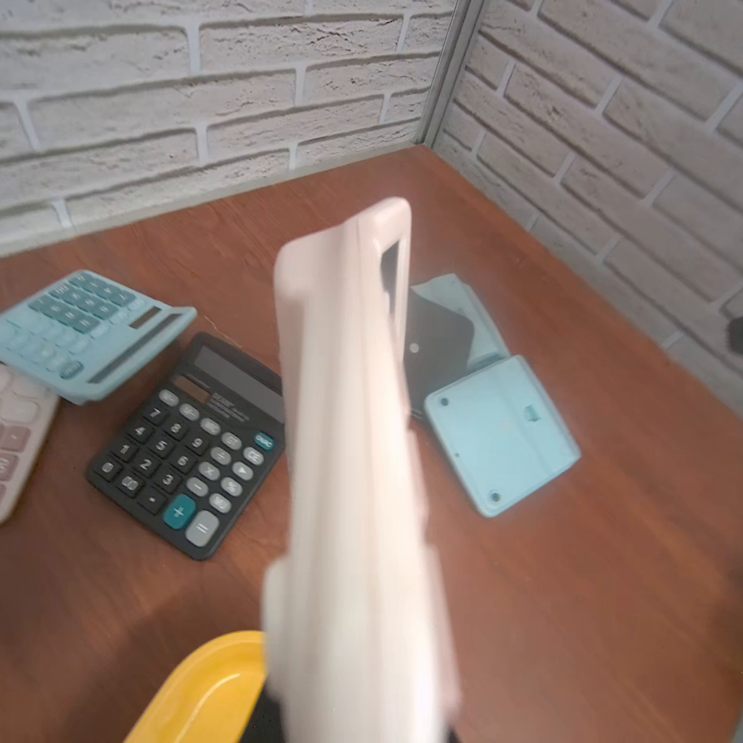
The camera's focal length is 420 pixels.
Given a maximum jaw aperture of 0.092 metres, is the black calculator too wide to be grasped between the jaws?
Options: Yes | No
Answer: Yes
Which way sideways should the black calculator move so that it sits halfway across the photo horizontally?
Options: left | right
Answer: right
